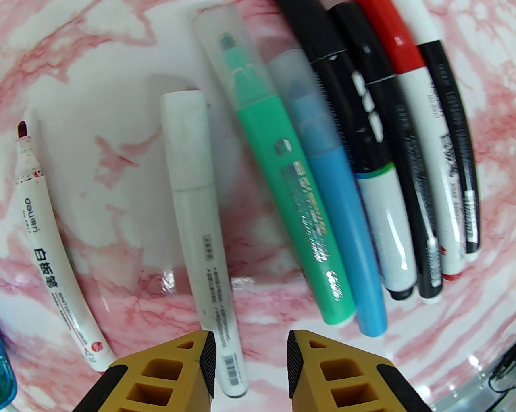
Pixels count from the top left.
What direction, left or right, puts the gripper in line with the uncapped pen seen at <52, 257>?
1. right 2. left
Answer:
2.
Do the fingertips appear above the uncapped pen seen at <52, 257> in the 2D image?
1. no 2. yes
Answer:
1.
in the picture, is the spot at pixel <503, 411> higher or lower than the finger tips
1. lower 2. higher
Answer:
1.
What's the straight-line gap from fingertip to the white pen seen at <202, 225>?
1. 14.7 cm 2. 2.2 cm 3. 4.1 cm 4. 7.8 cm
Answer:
3.
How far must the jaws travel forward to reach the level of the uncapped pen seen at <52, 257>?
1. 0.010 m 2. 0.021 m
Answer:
1.
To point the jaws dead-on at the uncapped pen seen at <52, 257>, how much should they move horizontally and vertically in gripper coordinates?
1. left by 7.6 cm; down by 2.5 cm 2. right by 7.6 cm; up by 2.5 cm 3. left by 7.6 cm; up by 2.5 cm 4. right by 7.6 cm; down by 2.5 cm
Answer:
3.
